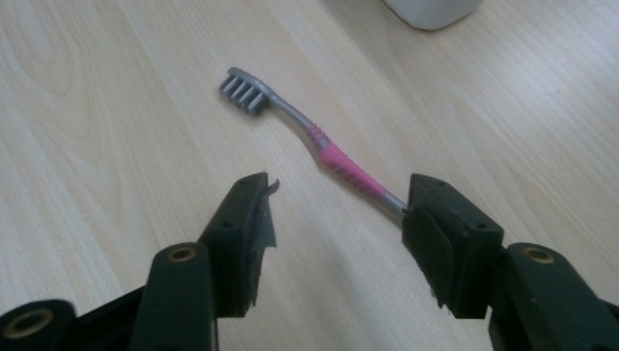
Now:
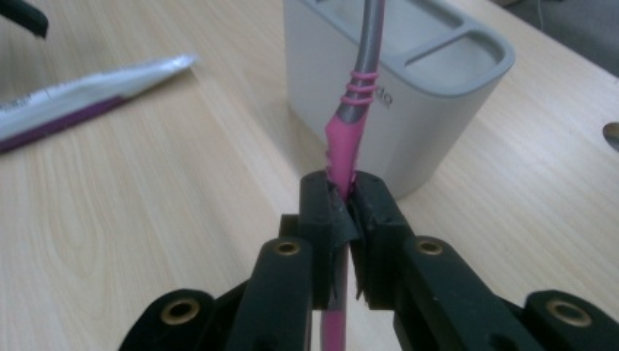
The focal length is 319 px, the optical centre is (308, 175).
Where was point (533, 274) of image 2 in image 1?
[588, 120]
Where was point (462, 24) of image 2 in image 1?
out of view
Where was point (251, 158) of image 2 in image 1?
out of view
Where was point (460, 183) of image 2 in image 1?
[512, 22]
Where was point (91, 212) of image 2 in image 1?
[61, 27]
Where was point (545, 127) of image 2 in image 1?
out of view
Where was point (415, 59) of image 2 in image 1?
out of view
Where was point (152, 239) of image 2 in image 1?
[143, 60]
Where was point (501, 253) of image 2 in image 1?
[554, 97]
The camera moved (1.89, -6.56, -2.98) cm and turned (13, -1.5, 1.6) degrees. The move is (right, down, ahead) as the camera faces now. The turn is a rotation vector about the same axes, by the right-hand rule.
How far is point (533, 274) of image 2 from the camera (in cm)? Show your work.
In image 1: (588, 120)
Lens distortion: small
Without the rotation = (588, 120) rotated by (-13, 1.5, -1.6) degrees = (598, 185)
Parallax in y = 185 - 274 = -89 px
Pixels from centre = 185 - 175 = 10 px
Depth = (focal length * move down - pixels from centre * move ahead) / parallax = (319 * (-6.56) - 10 * (-2.98)) / (-89) = (-2092.64 - (-29.8)) / (-89) = -2062.84 / (-89) = 23.2 cm
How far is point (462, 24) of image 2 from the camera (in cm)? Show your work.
In image 1: out of view, so can't triangulate
Depth by eye ≈ 19.5 cm
